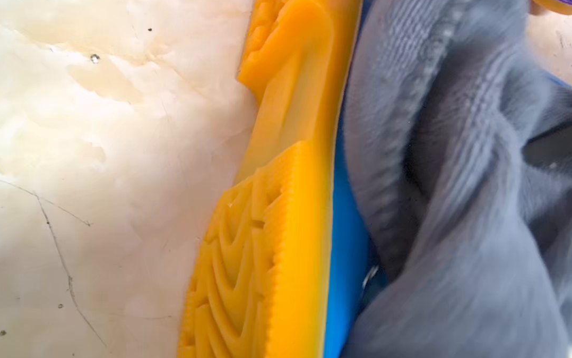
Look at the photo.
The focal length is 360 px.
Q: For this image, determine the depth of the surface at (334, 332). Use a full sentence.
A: The camera sees the surface at (334, 332) at a depth of 83 mm.
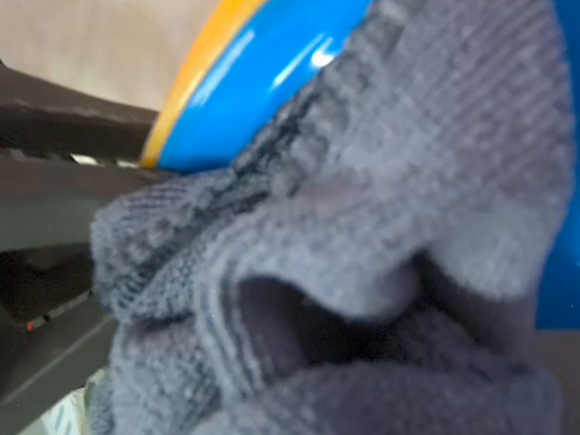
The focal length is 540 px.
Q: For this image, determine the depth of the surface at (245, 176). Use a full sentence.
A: The camera sees the surface at (245, 176) at a depth of 74 mm.
